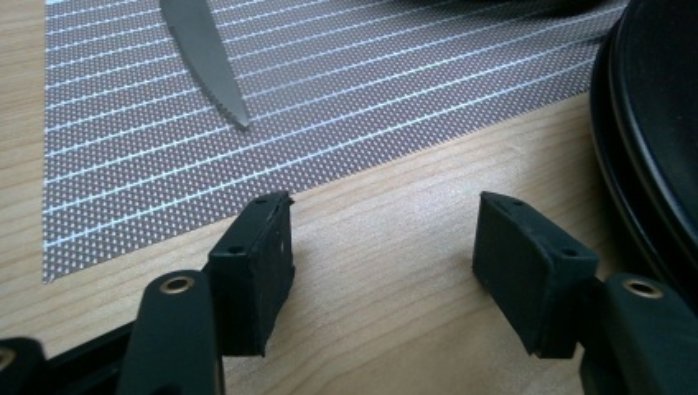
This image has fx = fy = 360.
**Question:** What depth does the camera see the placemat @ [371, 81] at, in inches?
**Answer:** 5.8 in

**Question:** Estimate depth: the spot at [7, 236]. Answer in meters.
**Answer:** 0.111 m

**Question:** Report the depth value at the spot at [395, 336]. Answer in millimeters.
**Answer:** 96 mm

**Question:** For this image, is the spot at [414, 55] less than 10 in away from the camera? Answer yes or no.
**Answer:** Yes

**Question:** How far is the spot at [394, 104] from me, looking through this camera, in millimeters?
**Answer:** 140 mm

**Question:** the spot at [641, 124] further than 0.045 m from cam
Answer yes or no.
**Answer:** Yes

